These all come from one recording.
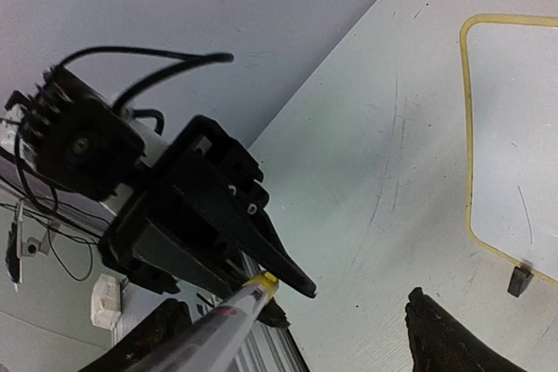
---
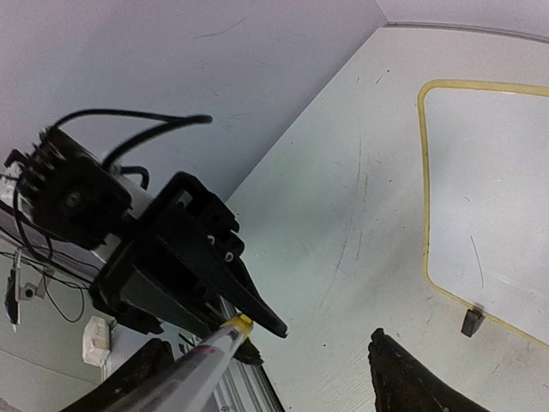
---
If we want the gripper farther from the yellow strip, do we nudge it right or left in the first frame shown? Left
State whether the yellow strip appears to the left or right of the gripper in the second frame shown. Right
